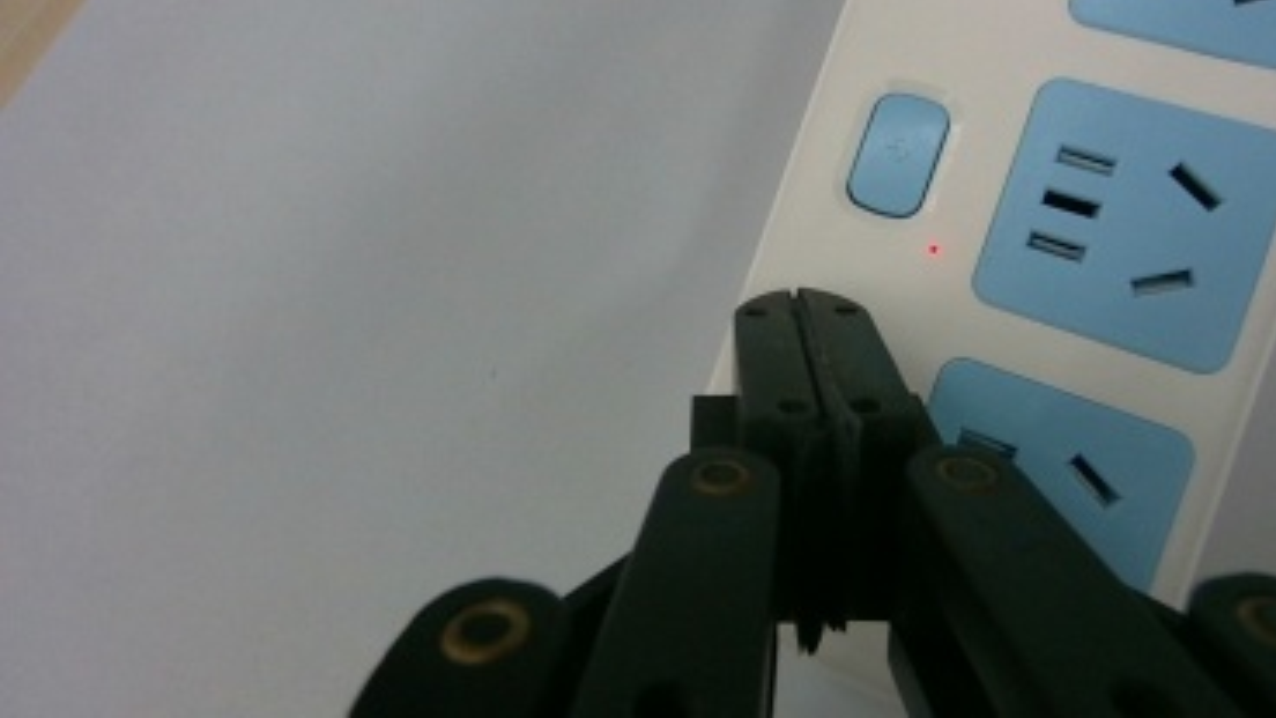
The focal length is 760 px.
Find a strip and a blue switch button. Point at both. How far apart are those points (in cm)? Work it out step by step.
Strip: at (1041, 213), depth: about 10.6 cm
Blue switch button: at (899, 150), depth: about 11.1 cm
Difference in the image plane: about 2.1 cm
Depth difference = 11.1 - 10.6 = 0.5 cm
Straight-line distance = sqrt(difference in the image plane^2 + depth difference^2) = sqrt(2.1^2 + 0.5^2) = 2.2 cm
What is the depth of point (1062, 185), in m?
0.105
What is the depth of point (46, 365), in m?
0.185
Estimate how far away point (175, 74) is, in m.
0.186
